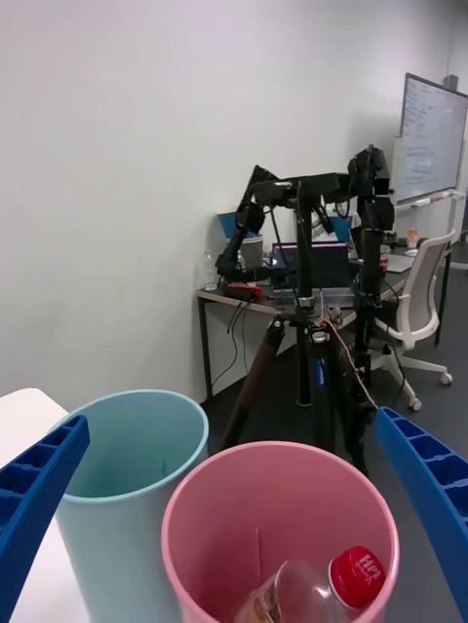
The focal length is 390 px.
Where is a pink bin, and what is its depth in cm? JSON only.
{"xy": [229, 524], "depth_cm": 35.0}
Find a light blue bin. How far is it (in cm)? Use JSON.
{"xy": [109, 522], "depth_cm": 30.8}
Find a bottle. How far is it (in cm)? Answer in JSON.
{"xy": [346, 585], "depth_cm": 25.8}
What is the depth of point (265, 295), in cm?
178.2
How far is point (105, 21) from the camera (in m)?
1.363
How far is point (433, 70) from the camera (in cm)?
373.9
